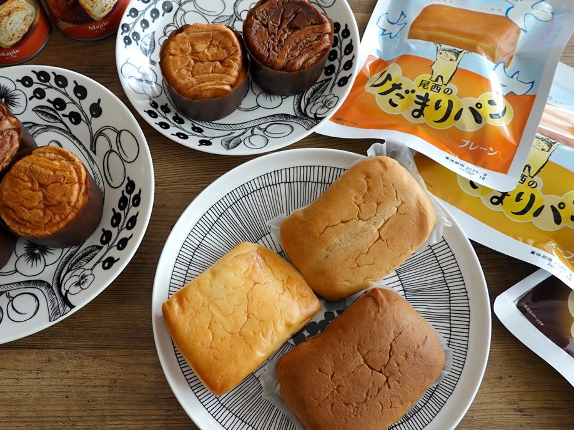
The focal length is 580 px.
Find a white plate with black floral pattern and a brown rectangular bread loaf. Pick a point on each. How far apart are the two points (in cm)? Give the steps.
White plate with black floral pattern: at (416, 279), depth: about 44.2 cm
Brown rectangular bread loaf: at (360, 371), depth: about 39.8 cm
Gap in the image plane: about 7.7 cm
Depth gap = 44.2 - 39.8 = 4.4 cm
Straight-line distance = sqrt(gap in the image plane^2 + depth gap^2) = sqrt(7.7^2 + 4.4^2) = 8.9 cm
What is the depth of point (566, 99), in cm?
49.0
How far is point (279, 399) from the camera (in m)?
0.42
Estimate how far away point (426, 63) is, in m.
0.49
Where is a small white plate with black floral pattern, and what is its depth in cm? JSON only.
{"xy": [30, 263], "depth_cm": 44.0}
